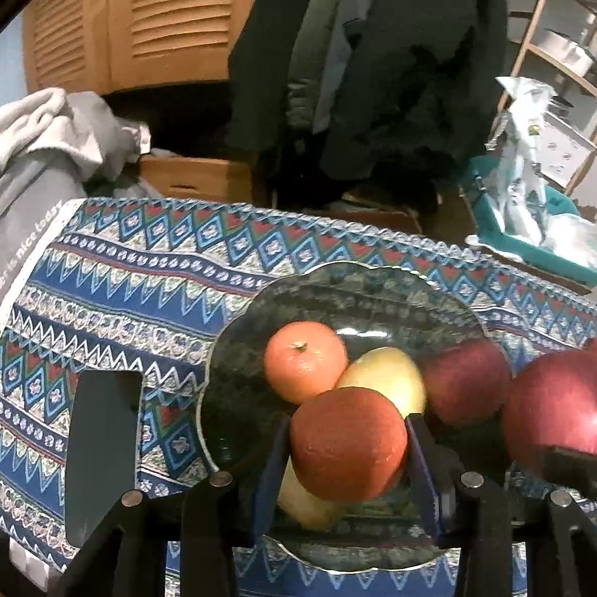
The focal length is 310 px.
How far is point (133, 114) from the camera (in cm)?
50.6
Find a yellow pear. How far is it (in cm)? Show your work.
Location: (387, 376)
Opposite edges: (353, 362), (425, 394)
Apparent span = √((425 - 353)² + (394 - 362)²) = 79 px
Real span ≈ 5.6 cm
Depth = focal length × real span / apparent span = 310 × 5.6 / 79 = 22.0 cm
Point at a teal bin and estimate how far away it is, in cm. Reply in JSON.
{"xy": [538, 227], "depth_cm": 51.2}
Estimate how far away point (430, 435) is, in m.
0.100
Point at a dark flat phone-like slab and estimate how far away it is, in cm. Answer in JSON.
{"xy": [102, 454], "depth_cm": 18.0}
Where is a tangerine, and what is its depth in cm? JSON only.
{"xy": [305, 361], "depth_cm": 21.4}
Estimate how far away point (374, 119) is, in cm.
38.3
